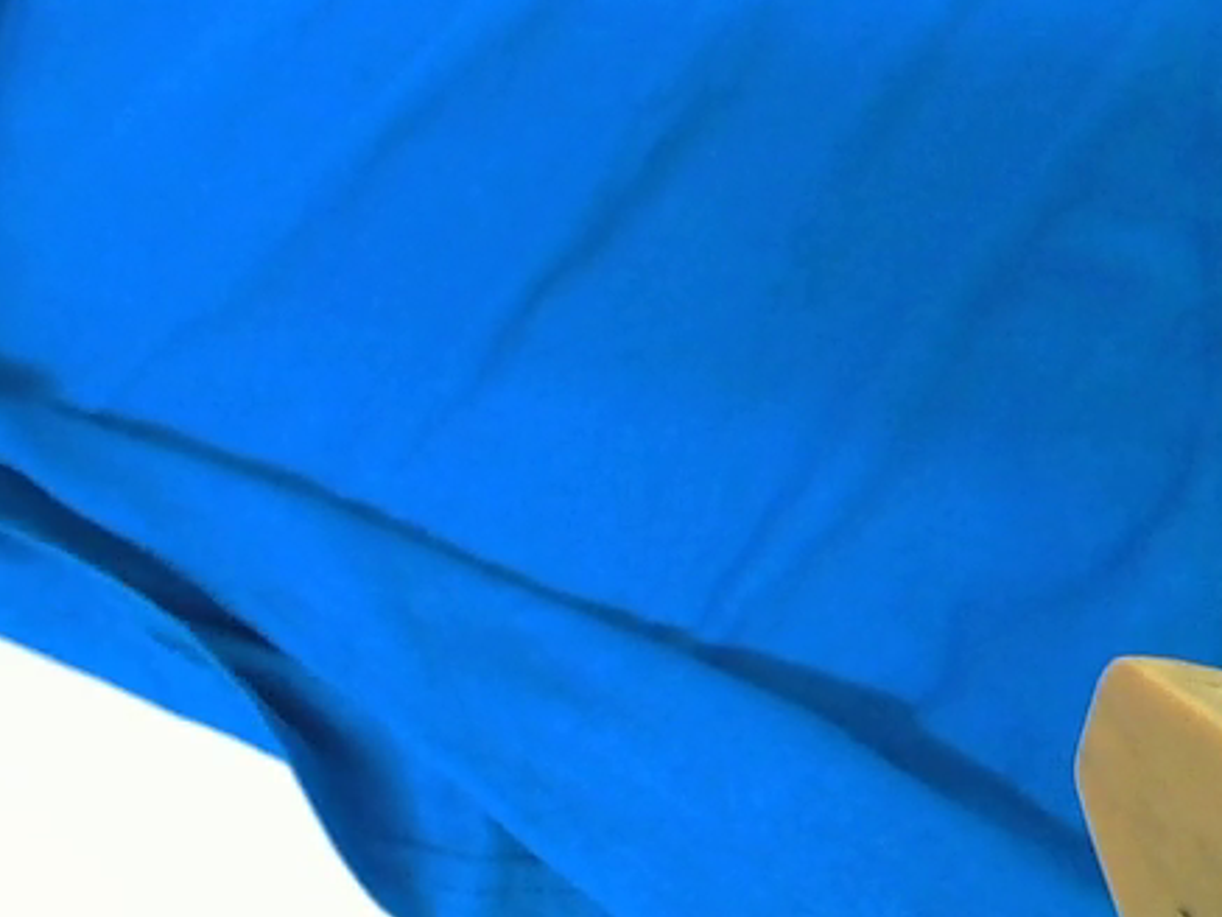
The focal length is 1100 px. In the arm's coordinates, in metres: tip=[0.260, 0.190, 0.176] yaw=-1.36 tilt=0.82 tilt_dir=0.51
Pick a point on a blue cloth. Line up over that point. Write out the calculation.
Blue cloth: at (555, 124)
Spot straight below the gripper: (751, 677)
Offset right in the image: about -0.043 m
Offset up in the image: about 0.136 m
Image right, in the arm's axes = (cos(yaw), sin(yaw)) = (cos(-1.36), sin(-1.36)) = (0.209, -0.978)
Image up, in the arm's axes = (-sin(yaw), cos(yaw)) = (0.978, 0.209)
Move = offset right * image right + offset up * image up = -0.043 * (0.209, -0.978) + 0.136 * (0.978, 0.209) = (0.124, 0.070) m
Goal = tip + move = (0.260, 0.190) + (0.124, 0.070) = (0.384, 0.260) m
Distance to move = sqrt(0.124^2 + 0.070^2) = 0.142 m
Lined up to begin with (within 0.02 m)? 0.142 >= 0.02, so no
